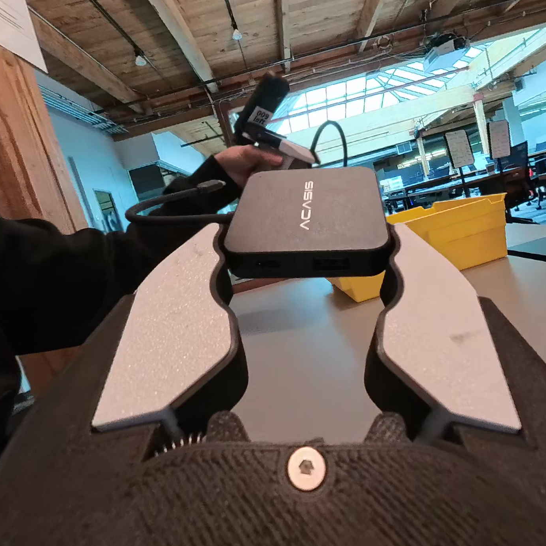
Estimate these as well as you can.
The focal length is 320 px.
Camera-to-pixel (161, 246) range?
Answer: 0.505 m
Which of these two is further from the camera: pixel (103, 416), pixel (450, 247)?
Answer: pixel (450, 247)
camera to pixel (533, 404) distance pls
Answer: 0.060 m
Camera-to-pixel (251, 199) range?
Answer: 0.133 m
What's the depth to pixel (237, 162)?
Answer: 0.480 m
